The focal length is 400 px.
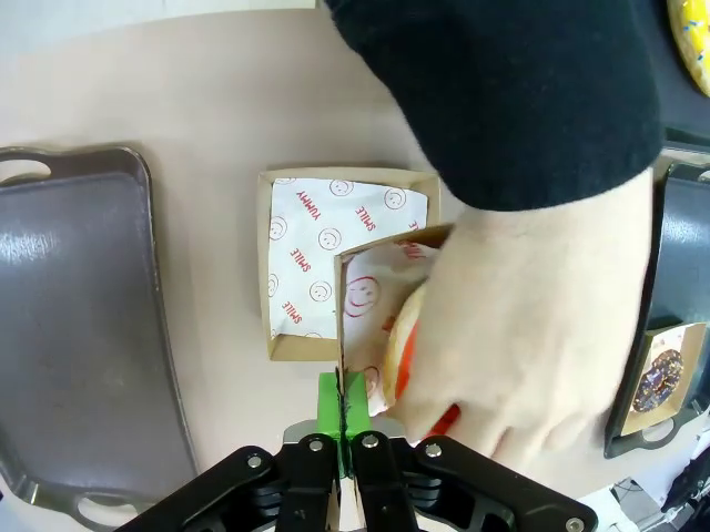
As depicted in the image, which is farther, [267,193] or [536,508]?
[267,193]

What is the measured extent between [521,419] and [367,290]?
84 millimetres

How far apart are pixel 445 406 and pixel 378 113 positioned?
227mm

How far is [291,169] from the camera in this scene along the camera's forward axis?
0.289m

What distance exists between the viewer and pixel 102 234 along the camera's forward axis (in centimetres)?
28.1

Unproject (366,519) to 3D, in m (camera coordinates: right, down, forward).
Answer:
(0.003, 0.053, 0.075)

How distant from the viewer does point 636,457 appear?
18.80 inches

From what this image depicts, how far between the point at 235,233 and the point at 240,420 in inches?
6.87

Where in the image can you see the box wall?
[341, 316]

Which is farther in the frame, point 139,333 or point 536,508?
point 139,333

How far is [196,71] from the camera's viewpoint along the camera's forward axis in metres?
0.263

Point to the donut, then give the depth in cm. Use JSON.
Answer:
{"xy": [404, 350], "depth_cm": 15.7}

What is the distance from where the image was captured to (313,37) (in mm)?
270

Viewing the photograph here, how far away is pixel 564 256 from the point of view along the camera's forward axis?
0.124m

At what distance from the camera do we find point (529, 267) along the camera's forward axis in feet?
0.421

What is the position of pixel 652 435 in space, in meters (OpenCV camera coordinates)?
(0.452, 0.248, 0.450)

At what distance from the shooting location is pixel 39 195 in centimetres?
26.2

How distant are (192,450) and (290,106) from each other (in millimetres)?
324

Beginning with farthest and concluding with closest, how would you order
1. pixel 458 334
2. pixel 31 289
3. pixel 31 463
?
pixel 31 463 → pixel 31 289 → pixel 458 334
